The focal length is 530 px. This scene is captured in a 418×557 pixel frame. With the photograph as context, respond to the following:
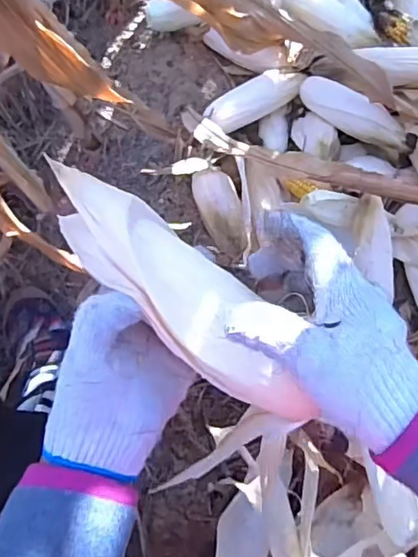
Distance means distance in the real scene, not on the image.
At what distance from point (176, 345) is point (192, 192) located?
0.49 m

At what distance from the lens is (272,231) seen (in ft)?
1.16

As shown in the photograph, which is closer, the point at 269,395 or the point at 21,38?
the point at 269,395

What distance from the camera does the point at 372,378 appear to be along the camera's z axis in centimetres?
30.3

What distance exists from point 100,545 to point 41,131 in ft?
2.36

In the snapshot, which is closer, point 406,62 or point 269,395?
point 269,395

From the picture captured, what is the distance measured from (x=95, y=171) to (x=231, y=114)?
255mm

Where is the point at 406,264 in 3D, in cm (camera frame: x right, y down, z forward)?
(29.3, -2.7, 78.0)

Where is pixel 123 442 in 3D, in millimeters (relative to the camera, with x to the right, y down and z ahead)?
(-51, 95, 365)

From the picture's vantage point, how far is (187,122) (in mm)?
787

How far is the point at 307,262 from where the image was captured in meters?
0.33

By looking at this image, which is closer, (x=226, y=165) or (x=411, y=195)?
(x=411, y=195)

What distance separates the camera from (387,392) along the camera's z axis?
11.90 inches

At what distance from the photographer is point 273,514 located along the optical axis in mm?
682

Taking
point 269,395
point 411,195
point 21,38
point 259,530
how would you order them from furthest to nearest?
point 259,530 > point 411,195 > point 21,38 > point 269,395

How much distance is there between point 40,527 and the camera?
1.120ft

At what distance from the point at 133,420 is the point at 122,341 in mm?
49

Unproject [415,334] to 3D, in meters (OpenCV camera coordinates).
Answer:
(0.303, 0.073, 0.788)

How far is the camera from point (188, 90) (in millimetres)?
897

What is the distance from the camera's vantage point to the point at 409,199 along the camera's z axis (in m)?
0.57

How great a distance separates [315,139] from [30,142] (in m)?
0.47

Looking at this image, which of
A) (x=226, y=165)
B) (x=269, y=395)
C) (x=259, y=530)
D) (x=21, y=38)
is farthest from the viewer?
(x=226, y=165)

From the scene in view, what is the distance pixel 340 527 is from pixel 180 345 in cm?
52.1
